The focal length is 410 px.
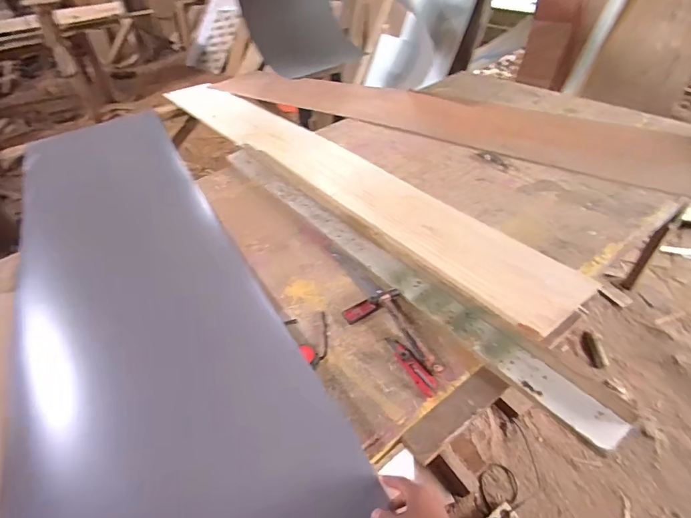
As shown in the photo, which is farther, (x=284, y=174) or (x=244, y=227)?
(x=284, y=174)

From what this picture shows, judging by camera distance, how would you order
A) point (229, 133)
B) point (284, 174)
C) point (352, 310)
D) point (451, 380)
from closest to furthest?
point (451, 380) → point (352, 310) → point (284, 174) → point (229, 133)

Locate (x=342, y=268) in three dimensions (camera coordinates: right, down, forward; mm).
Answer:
(-9, 24, 1114)

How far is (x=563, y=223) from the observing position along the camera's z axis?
1231mm

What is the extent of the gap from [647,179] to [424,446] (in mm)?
1152

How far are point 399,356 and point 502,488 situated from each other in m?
0.920

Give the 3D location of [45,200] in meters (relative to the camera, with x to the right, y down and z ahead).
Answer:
(-1.118, -0.218, 1.527)

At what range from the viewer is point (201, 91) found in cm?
247.3

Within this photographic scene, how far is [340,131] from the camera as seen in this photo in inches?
74.61

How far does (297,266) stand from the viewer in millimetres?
1161

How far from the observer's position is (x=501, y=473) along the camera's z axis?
1457 millimetres

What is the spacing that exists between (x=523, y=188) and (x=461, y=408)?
84.7 centimetres

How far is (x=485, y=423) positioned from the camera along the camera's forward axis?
157.0 centimetres

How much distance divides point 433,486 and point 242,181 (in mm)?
1307

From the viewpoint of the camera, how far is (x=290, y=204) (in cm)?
135.1

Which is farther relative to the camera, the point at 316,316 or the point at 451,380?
the point at 316,316

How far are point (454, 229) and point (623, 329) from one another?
4.078 feet

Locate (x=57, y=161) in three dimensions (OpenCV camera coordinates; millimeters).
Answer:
(-1195, -405, 1696)

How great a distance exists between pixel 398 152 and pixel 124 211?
3.624 feet

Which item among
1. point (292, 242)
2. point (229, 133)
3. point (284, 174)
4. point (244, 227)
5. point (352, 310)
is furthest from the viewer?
point (229, 133)

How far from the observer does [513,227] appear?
114.5cm

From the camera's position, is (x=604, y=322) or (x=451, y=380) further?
(x=604, y=322)

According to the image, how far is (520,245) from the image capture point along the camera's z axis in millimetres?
1083
